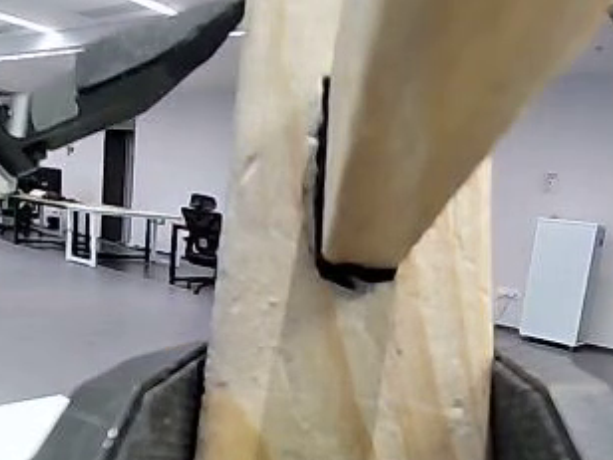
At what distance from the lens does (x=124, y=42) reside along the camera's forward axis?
20.7cm

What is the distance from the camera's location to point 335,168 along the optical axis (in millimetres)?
72

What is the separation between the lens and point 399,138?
6.3cm

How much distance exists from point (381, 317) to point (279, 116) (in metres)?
0.033

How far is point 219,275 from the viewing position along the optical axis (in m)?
0.089

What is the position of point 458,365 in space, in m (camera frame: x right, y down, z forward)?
(0.023, 0.020, 0.088)

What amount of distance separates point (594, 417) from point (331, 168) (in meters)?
0.045

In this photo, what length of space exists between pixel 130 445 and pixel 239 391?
0.017 meters

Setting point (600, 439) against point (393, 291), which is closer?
point (600, 439)

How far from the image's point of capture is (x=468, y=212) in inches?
3.77

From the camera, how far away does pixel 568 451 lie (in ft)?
0.216

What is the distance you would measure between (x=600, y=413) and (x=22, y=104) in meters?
0.203

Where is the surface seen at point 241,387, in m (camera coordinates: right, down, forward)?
(-0.009, 0.022, 0.085)

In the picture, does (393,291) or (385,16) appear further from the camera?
(393,291)

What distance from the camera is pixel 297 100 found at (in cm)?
9.4

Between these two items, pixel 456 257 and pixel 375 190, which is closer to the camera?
pixel 375 190

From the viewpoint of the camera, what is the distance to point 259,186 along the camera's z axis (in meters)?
0.091

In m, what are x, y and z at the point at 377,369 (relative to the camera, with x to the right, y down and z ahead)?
(0.010, 0.020, 0.085)

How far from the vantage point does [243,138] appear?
3.69 inches

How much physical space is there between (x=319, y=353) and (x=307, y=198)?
23mm
